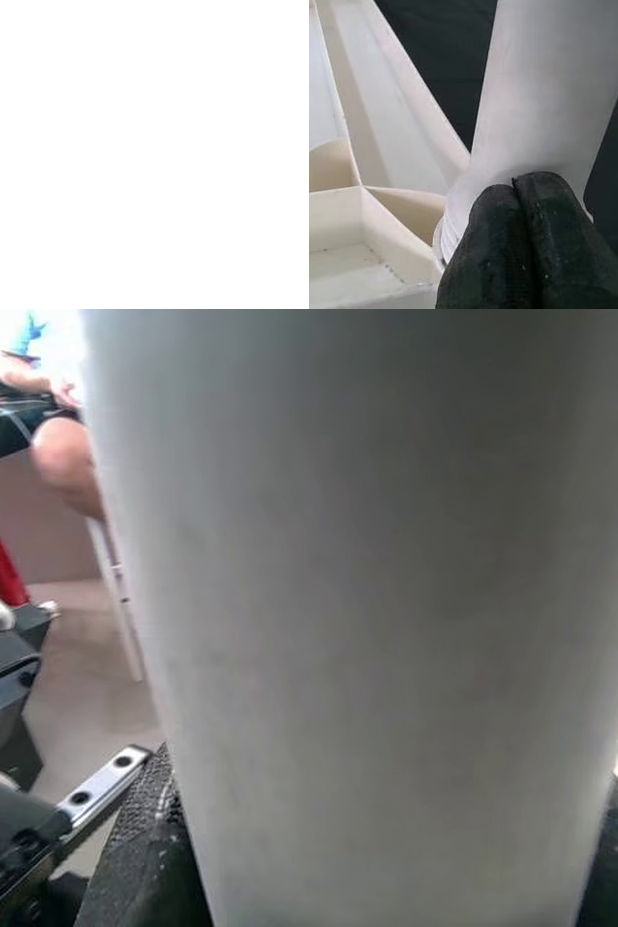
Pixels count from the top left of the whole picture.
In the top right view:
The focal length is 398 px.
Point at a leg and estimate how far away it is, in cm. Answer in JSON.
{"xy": [565, 67], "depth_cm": 8.4}
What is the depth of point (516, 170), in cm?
9.7
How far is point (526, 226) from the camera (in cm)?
7.3
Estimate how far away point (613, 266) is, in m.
0.063
